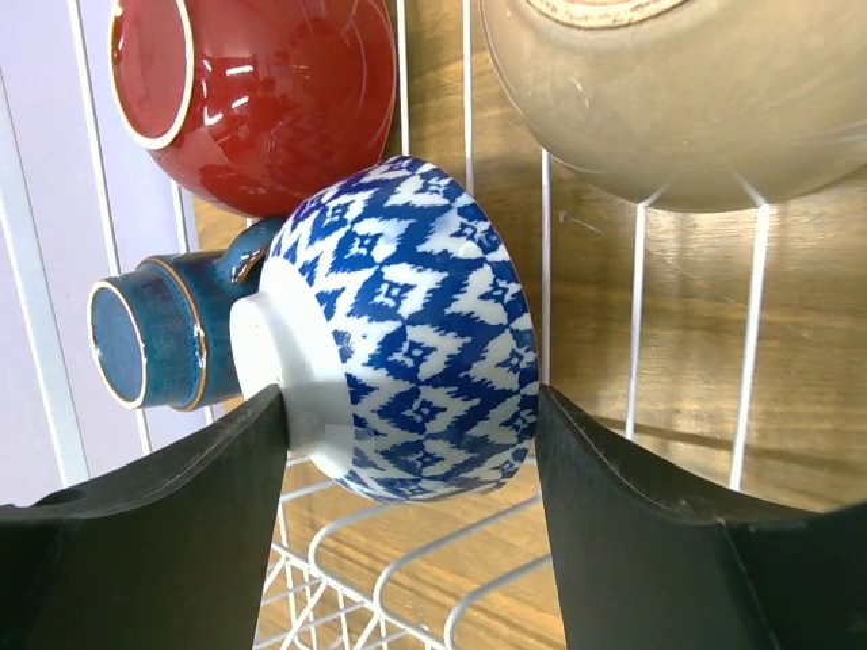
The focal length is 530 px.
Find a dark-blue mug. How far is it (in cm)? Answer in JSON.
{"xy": [157, 317], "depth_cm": 18.9}
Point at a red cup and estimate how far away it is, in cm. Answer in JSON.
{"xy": [258, 100], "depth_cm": 17.7}
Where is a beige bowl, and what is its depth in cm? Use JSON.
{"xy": [682, 104], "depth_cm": 9.7}
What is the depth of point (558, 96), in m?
0.111
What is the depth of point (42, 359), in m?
0.222
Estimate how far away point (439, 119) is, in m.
0.213
